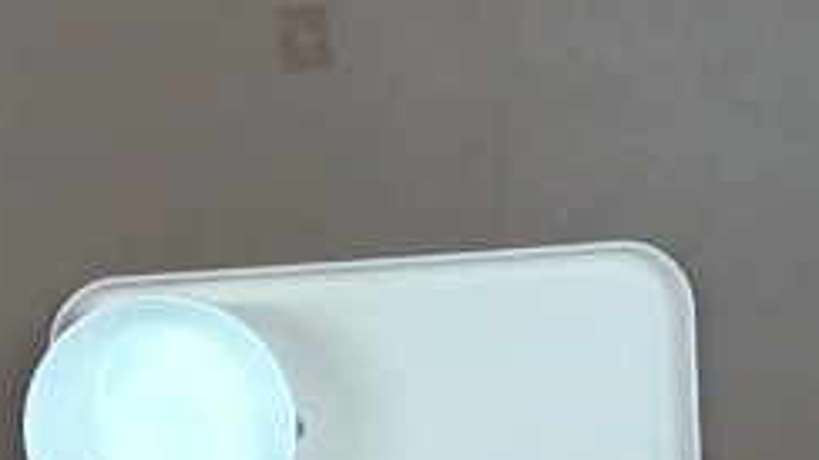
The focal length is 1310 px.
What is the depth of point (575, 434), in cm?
62.6
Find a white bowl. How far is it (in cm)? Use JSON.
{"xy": [156, 401], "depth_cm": 60.3}
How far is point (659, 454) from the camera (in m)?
0.63
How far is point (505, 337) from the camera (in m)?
0.62
